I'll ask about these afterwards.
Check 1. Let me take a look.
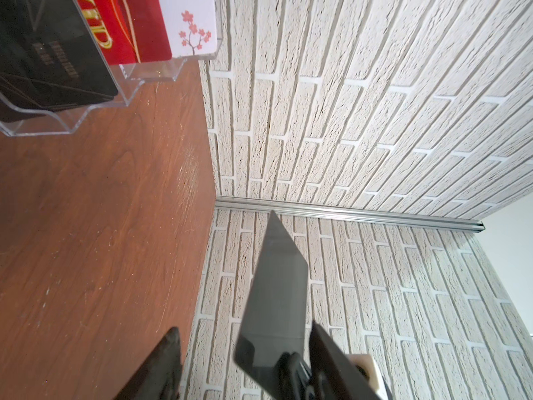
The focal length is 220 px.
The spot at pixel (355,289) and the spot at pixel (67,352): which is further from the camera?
The spot at pixel (355,289)
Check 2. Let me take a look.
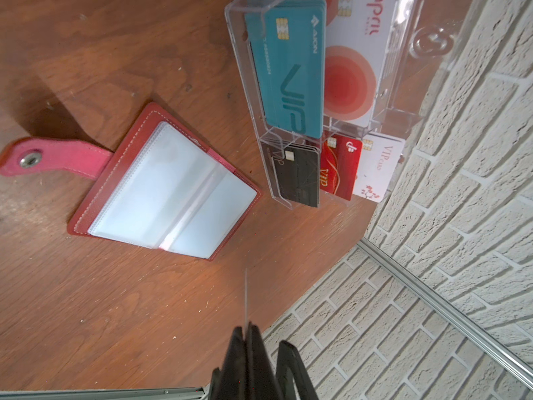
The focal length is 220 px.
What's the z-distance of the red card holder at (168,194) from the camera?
Around 177 mm
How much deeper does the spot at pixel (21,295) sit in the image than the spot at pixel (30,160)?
Around 51 mm
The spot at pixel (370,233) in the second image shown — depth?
Around 851 mm
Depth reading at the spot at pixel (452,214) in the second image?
Around 576 mm
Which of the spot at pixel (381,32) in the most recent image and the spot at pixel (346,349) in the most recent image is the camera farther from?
The spot at pixel (346,349) in the most recent image
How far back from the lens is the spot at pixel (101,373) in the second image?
Around 262 mm
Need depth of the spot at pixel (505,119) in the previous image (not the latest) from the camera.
Around 552 mm
